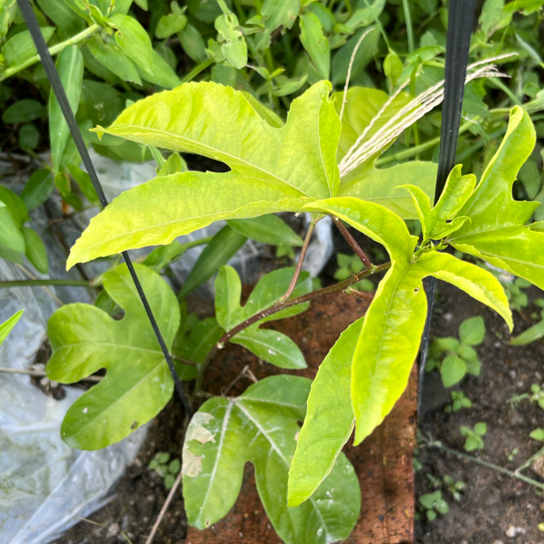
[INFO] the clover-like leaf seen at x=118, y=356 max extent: 92 millimetres.
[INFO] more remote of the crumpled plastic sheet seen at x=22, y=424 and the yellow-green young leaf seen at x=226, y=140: The crumpled plastic sheet.
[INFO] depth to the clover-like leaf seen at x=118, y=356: 453 millimetres.
